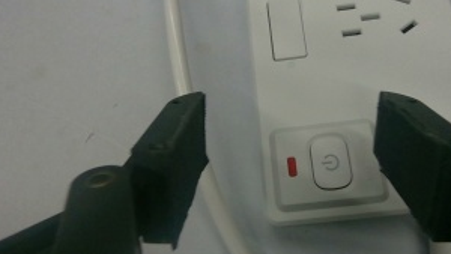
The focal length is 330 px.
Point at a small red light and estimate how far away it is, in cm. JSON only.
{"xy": [292, 170], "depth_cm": 11.5}
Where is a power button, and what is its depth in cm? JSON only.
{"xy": [328, 148], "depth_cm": 11.7}
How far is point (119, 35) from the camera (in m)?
0.177
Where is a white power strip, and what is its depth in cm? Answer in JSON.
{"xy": [355, 35], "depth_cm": 13.4}
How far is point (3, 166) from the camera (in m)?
0.156
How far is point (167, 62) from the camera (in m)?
0.168
